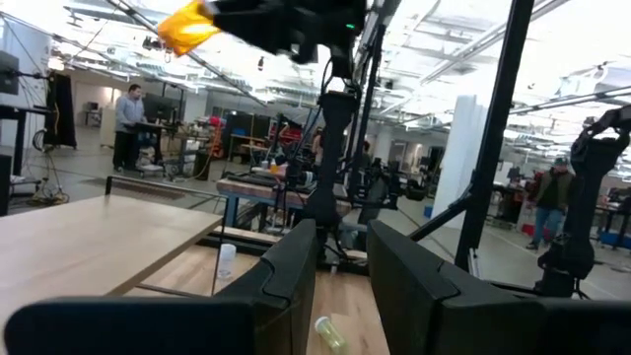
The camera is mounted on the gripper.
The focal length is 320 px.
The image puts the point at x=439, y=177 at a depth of four hundred fifty-one centimetres.
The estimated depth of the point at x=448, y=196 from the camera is four hundred thirty-nine centimetres.
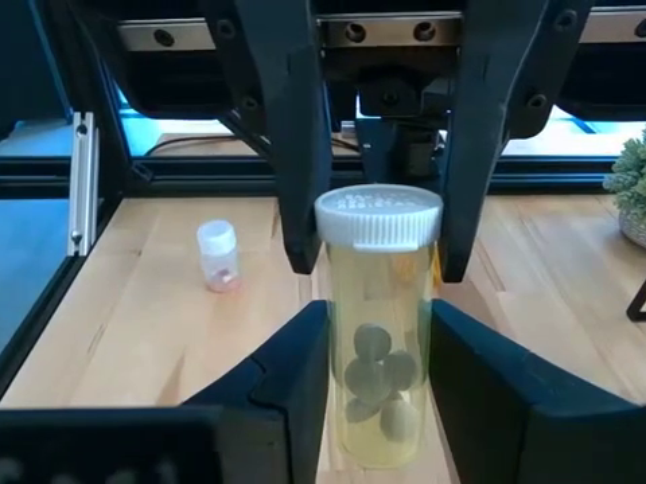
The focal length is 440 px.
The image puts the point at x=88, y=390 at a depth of thirty-three centimetres.
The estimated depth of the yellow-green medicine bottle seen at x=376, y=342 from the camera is ten centimetres.
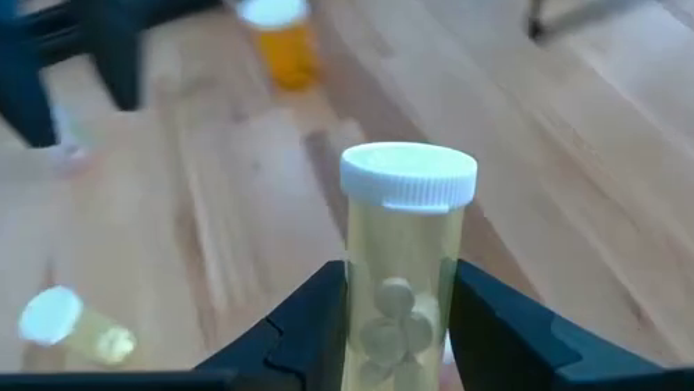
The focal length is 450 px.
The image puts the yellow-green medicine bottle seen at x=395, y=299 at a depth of nine centimetres.
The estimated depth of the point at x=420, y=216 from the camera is eight centimetres.
